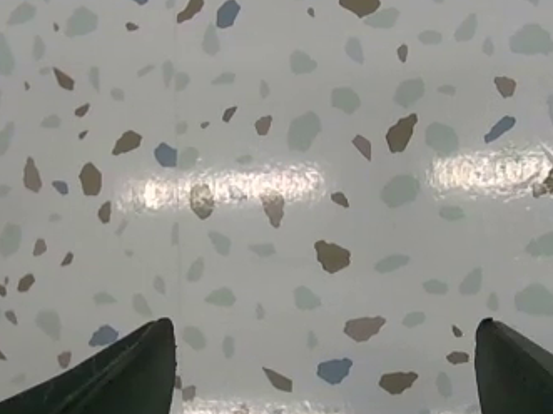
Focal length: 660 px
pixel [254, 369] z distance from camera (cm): 33.7
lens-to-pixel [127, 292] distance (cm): 36.8
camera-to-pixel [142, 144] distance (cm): 37.0
